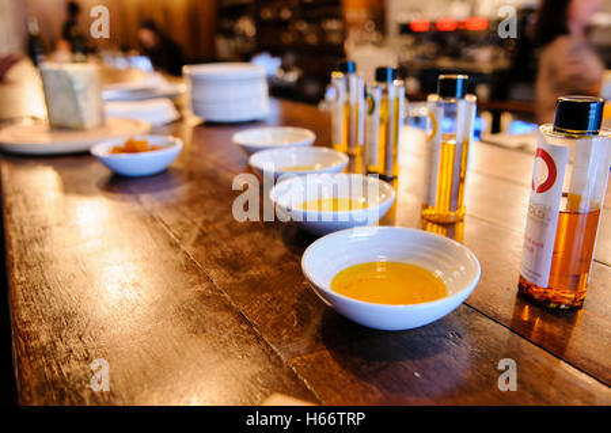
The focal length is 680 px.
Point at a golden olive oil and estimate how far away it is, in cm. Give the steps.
Position in the image: (389, 284)
Opposite edges: (331, 281), (446, 287)
Size in pixels = sqrt((446 - 331)^2 + (287 - 281)^2) = 115 px
Physical size ≈ 7.6 cm
Depth = focal length * physical size / size in pixels = 680 * 7.6 / 115 = 44.9 cm
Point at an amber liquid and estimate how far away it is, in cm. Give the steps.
Position in the image: (568, 262)
Opposite edges: (549, 307), (591, 211)
Size in pixels = sqrt((591 - 549)^2 + (307 - 211)^2) = 105 px
Physical size ≈ 6.7 cm
Depth = focal length * physical size / size in pixels = 680 * 6.7 / 105 = 43.4 cm
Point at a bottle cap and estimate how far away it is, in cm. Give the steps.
Position in the image: (579, 114)
Opposite edges: (554, 118), (602, 113)
Size in pixels = sqrt((602 - 554)^2 + (118 - 113)^2) = 48 px
Physical size ≈ 2.9 cm
Depth = focal length * physical size / size in pixels = 680 * 2.9 / 48 = 41.1 cm
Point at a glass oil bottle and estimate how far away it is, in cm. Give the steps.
Position in the image: (448, 149)
Opposite edges: (441, 223), (454, 75)
Size in pixels = sqrt((454 - 441)^2 + (223 - 75)^2) = 149 px
Physical size ≈ 12.4 cm
Depth = focal length * physical size / size in pixels = 680 * 12.4 / 149 = 56.6 cm
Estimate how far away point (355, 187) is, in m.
0.60
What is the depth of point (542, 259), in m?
0.44
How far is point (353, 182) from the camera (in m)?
0.60
